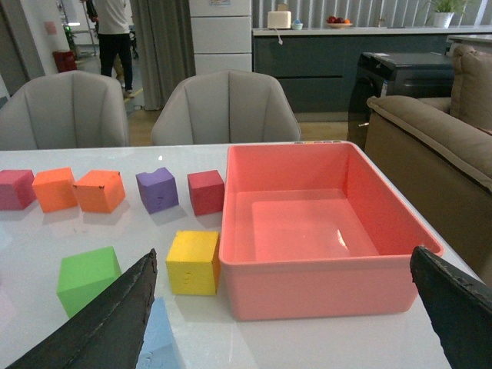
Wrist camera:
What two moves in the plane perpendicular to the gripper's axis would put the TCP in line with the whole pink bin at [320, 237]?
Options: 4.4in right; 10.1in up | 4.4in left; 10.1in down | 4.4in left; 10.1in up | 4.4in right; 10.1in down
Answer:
4.4in right; 10.1in down
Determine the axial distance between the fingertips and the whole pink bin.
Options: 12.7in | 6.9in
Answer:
12.7in
